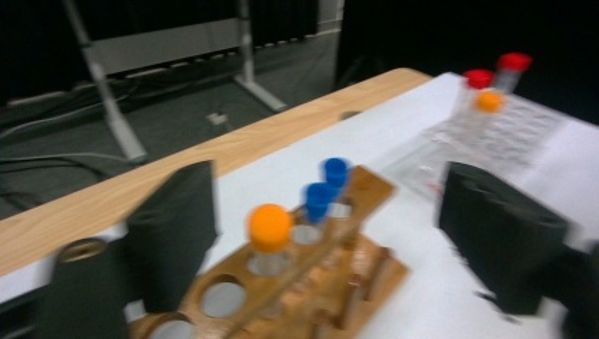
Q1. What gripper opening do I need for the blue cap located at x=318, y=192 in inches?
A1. Approximately 0.5 inches

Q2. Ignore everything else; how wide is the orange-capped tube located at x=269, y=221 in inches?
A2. Approximately 0.7 inches

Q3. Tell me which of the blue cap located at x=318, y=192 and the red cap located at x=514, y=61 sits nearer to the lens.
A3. The blue cap

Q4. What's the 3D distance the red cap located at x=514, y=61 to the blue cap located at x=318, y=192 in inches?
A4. Approximately 11.3 inches

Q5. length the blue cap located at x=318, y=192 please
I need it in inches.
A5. Approximately 0.8 inches

